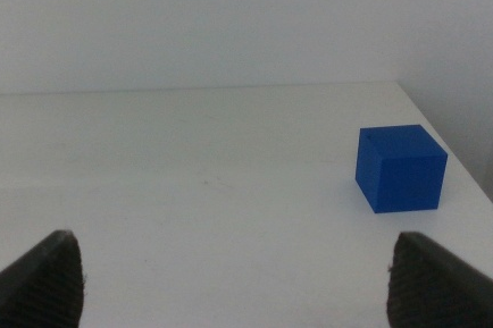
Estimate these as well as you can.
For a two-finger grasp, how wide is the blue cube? 69 mm
